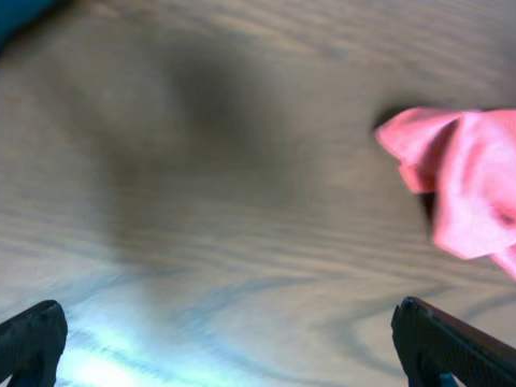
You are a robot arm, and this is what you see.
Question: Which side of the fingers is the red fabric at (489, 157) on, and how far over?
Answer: Right 19.1 cm

